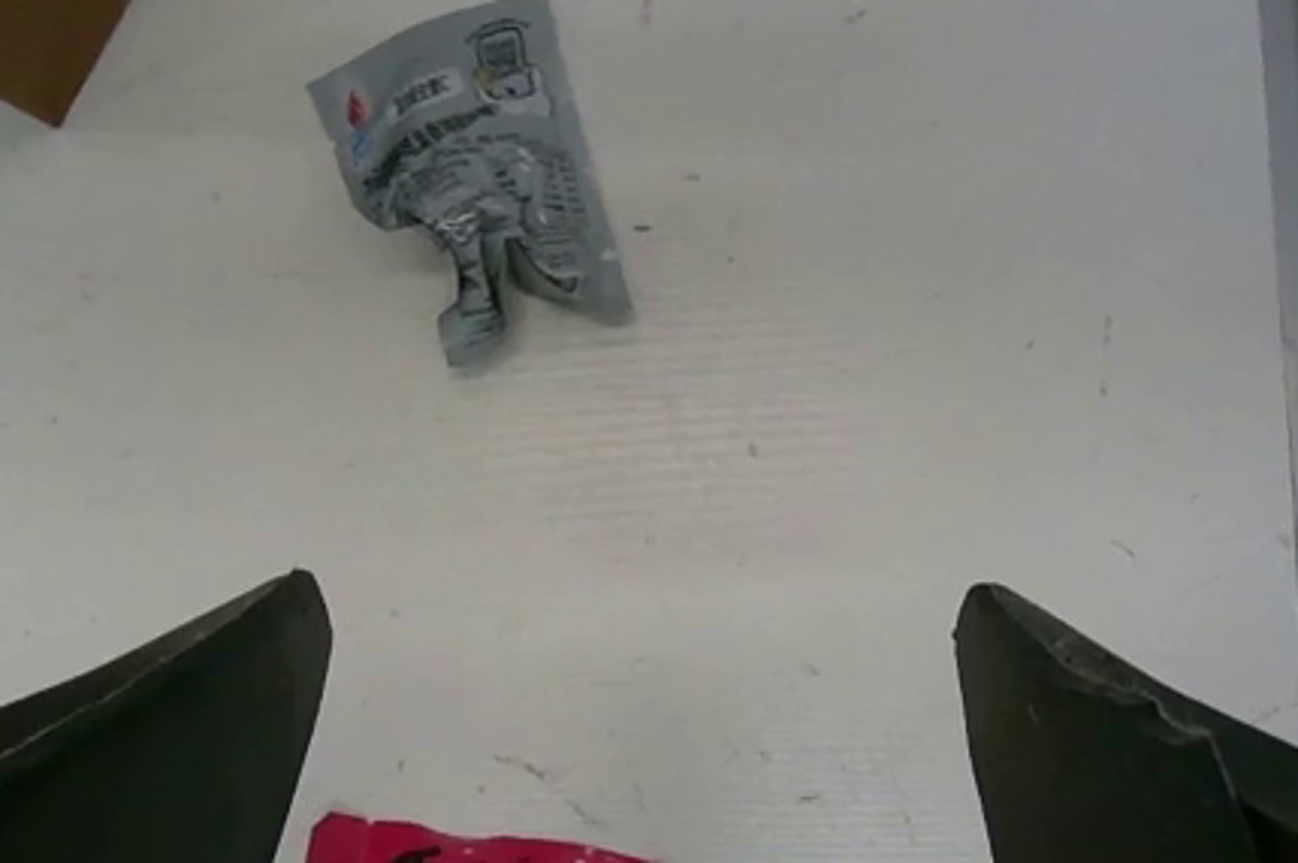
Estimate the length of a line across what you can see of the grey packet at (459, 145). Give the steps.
Actual span: about 7.7 cm
Edges: (421, 25), (506, 295)
Span in pixels = sqrt((506 - 421)^2 + (295 - 25)^2) = 283 px
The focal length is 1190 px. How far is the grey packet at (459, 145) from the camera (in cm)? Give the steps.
Depth = focal length * actual span / span in pixels = 1190 * 7.7 / 283 = 32.4 cm
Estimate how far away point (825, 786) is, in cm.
34.4
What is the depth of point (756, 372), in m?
0.350
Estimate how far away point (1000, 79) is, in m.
0.356
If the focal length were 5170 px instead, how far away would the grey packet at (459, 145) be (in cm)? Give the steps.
Depth = focal length * actual span / span in pixels = 5170 * 7.7 / 283 = 140.7 cm
